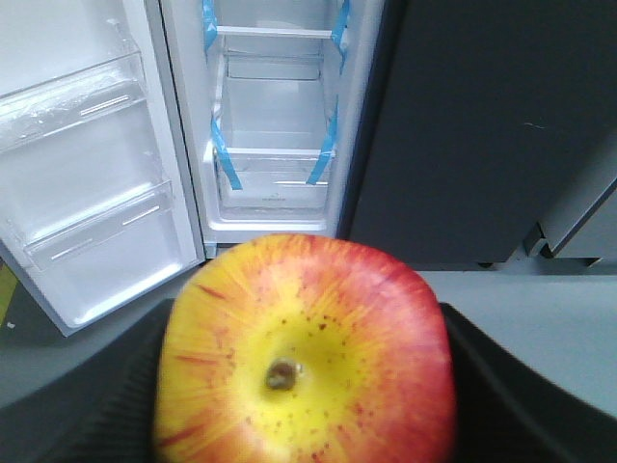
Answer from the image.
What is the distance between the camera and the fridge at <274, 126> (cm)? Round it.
Approximately 151 centimetres.
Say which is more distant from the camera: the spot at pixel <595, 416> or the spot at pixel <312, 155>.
The spot at pixel <312, 155>.
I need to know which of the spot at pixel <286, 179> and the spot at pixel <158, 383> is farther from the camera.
The spot at pixel <286, 179>.
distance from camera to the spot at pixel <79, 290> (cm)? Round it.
Approximately 105 centimetres.
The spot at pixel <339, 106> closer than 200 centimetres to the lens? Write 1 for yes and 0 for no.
1
